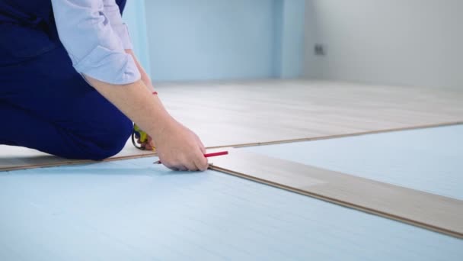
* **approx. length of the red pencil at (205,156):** 0.16 meters
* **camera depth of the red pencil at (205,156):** 1.52 meters
